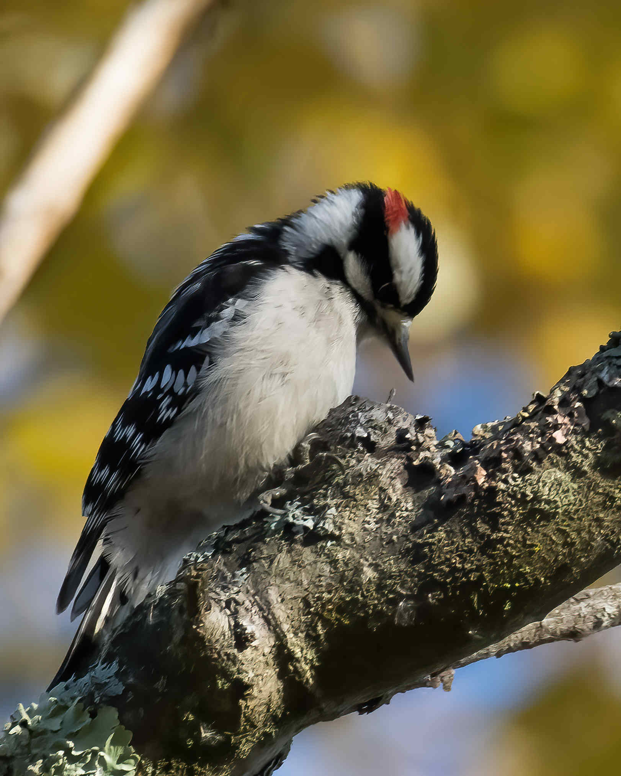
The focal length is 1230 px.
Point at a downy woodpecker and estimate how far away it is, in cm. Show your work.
Pixel: (241, 385)
Opposite edges: (54, 683), (392, 191)
Apparent span = √((392 − 54)² + (683 − 191)²) = 597 px
Actual span ≈ 13.4 cm
Depth = focal length × actual span / apparent span = 1230 × 13.4 / 597 = 27.6 cm
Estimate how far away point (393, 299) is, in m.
0.29
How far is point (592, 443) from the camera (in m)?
0.19
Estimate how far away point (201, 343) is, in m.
0.28
